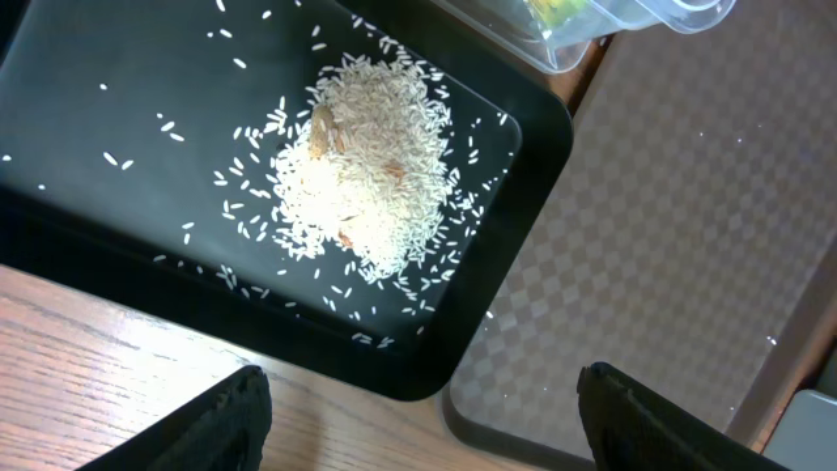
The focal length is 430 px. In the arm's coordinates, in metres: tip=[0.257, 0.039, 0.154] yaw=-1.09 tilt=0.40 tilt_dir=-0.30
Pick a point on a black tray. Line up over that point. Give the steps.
Black tray: pixel (88, 228)
Where the gripper would land: (340, 246)
Offset right in the image ≈ -0.127 m
Offset up in the image ≈ 0.016 m
Image right, in the arm's axes = (cos(yaw), sin(yaw)) = (cos(-1.09), sin(-1.09)) = (0.462, -0.887)
Image up, in the arm's axes = (-sin(yaw), cos(yaw)) = (0.887, 0.462)
Move = offset right · image right + offset up · image up = -0.127 · (0.462, -0.887) + 0.016 · (0.887, 0.462) = (-0.044, 0.120) m
Goal = tip + move = (0.257, 0.039) + (-0.044, 0.120) = (0.213, 0.159) m
Length of the move = √((-0.044)² + 0.120²) = 0.128 m
Lined up before the move (within 0.02 m)? 0.128 ≥ 0.02, so no
